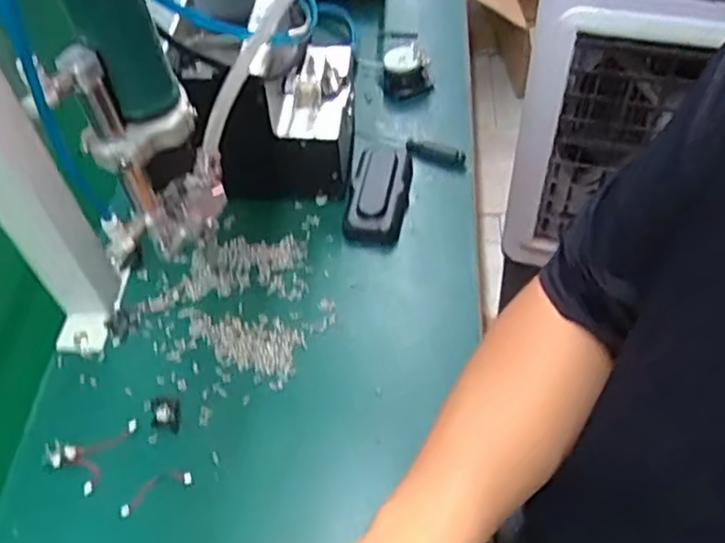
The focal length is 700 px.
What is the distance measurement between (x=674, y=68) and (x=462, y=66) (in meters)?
0.22

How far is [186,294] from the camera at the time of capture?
0.59 meters

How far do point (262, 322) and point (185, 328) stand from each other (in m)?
0.07

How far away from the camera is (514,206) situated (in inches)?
37.21

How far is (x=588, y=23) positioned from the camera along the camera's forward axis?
0.71 m

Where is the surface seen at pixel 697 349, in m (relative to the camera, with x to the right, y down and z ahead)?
(0.156, 0.036, 0.325)

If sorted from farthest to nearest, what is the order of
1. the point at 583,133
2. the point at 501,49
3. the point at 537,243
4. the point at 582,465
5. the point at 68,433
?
the point at 501,49 → the point at 537,243 → the point at 583,133 → the point at 68,433 → the point at 582,465

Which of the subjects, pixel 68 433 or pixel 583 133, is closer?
pixel 68 433

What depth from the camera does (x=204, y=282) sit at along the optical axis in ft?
1.97

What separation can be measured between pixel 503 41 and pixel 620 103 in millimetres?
1012

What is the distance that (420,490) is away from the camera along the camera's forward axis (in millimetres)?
399

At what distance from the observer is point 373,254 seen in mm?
613

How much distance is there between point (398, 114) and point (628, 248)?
366 millimetres

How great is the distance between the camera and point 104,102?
0.31 metres

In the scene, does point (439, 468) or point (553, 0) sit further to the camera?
point (553, 0)

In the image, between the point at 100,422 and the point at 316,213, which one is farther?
the point at 316,213

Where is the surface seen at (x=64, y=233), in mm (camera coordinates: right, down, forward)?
(-220, -28, 517)

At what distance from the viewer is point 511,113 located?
5.562 feet

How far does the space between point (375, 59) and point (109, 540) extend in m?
0.54

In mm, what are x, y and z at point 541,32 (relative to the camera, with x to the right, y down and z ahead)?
(194, -259, 756)

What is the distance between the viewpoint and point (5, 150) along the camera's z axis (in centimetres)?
44.5

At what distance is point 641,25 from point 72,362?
0.62 m

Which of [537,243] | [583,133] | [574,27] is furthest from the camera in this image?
[537,243]
